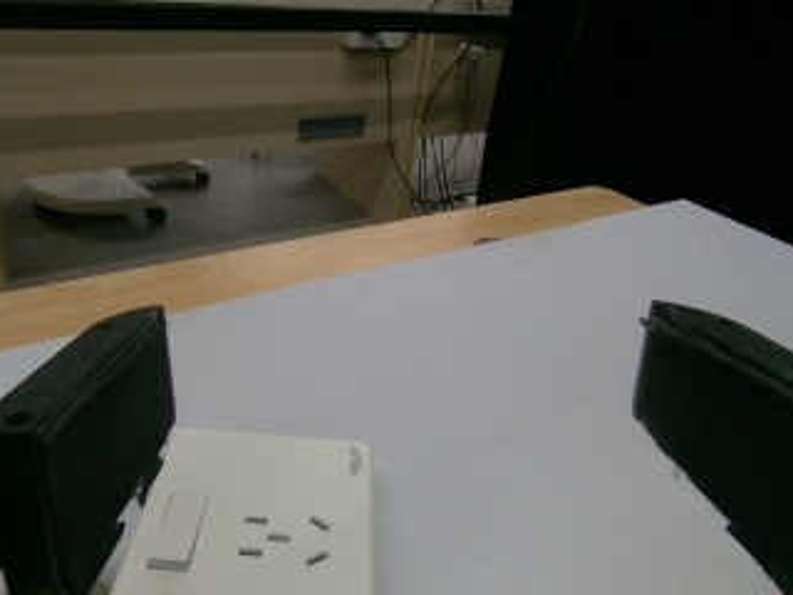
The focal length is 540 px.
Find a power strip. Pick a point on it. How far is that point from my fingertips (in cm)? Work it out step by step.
Where the fingertips would meet: at (390, 333), depth ≈ 11.4 cm
Power strip: at (254, 526), depth ≈ 19.5 cm
Forward = object depth - fingertip depth = 19.5 - 11.4 = 8.1 cm
Right of the fingertips ≈ -4.3 cm
Down from the fingertips ≈ 7.6 cm
Total distance = √(forward² + right² + down²) = √(8.1² + (-4.3)² + 7.6²) = 11.9 cm
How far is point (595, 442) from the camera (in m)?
0.277
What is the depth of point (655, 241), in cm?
49.0
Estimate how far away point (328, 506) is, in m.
0.204
